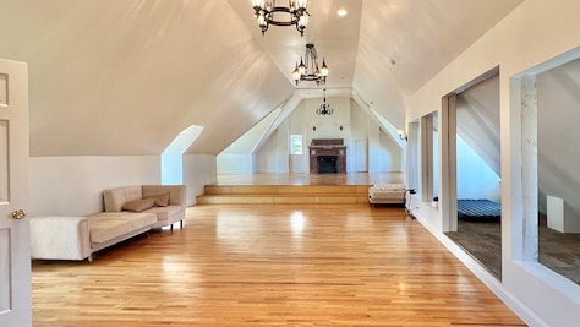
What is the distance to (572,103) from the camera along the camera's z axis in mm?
2816

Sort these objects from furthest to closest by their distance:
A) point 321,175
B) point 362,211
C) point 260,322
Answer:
1. point 321,175
2. point 362,211
3. point 260,322

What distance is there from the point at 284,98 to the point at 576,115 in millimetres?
8397

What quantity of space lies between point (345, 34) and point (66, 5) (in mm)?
3796

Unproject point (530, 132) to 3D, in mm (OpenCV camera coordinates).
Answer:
(1921, -243, 2508)

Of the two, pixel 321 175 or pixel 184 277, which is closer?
pixel 184 277

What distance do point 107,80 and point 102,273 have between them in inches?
91.0

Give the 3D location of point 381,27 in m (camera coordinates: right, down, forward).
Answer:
(1.30, -1.91, 4.63)

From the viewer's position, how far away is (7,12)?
298 centimetres

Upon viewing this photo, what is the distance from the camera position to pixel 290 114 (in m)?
15.7

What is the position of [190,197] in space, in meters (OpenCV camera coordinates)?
(-2.48, 0.86, 9.08)

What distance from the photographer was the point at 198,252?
4768mm

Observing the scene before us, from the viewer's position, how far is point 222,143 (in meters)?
10.3

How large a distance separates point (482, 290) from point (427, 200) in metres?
2.98

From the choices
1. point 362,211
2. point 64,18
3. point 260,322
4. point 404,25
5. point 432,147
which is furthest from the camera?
point 362,211

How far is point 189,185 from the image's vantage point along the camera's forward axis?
9.01 metres

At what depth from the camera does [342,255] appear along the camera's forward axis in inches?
171

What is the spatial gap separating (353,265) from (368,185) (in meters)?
5.58

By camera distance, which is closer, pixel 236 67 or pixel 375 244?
pixel 375 244

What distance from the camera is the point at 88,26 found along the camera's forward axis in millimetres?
3592

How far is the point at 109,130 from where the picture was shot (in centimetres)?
567

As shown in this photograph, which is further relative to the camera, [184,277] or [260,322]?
[184,277]

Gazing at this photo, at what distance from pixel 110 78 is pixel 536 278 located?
498 centimetres
